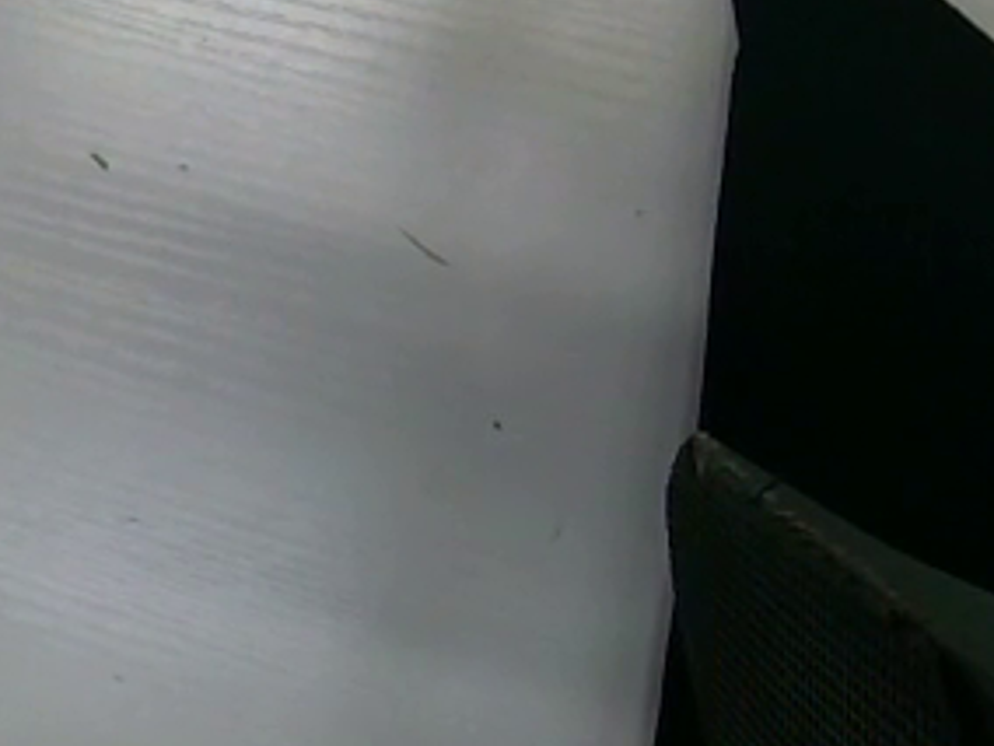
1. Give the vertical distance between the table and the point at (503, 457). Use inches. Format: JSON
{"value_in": 0.0}
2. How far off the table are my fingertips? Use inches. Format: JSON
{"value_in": 5.7}
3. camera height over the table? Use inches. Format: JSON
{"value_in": 11.4}
